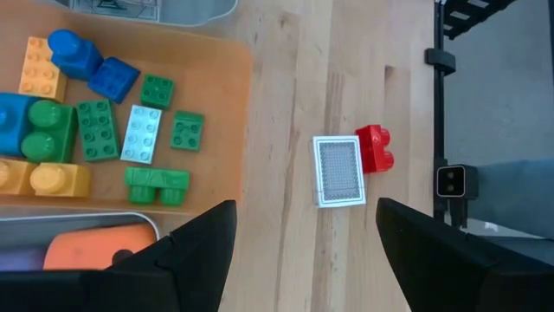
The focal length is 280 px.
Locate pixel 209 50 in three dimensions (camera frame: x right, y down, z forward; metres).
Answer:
(-0.079, -0.121, 0.313)

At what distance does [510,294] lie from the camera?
0.051 meters

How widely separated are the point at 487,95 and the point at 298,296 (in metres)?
1.826

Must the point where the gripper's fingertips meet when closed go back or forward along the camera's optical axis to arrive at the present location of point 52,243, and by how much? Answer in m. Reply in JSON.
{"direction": "forward", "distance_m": 0.113}

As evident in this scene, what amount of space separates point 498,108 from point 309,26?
5.710 feet

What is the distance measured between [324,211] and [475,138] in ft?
5.168

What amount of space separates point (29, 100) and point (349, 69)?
37.9 cm

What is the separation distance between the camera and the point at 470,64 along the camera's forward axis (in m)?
1.617

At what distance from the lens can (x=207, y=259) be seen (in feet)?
0.252

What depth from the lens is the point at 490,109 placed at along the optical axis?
63.24 inches

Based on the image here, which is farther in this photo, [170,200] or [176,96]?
[176,96]

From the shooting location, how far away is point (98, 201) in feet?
0.957

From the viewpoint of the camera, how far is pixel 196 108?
344 millimetres

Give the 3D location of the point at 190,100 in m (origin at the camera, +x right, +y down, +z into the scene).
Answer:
(-0.109, -0.071, 0.343)

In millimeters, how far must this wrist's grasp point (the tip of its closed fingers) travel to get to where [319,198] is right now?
246

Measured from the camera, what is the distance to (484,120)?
5.193ft

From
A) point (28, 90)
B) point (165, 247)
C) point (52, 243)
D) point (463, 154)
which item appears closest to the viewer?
point (165, 247)

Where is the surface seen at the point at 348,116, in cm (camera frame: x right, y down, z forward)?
(9.8, -6.0, 39.8)

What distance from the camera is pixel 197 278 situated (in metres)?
0.071

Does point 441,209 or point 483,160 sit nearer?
point 441,209

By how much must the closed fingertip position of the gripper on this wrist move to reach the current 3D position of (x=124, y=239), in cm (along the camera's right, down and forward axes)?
(-14.0, 4.8, 12.3)

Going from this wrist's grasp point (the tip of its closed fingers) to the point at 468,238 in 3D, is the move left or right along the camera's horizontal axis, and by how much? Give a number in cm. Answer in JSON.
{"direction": "right", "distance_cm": 3.8}

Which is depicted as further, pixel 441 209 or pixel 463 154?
pixel 463 154

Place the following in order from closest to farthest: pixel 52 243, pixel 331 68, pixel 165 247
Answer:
pixel 165 247 → pixel 52 243 → pixel 331 68

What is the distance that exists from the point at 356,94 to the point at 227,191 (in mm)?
229

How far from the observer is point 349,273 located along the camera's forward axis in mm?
365

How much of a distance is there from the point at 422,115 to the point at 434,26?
0.163 metres
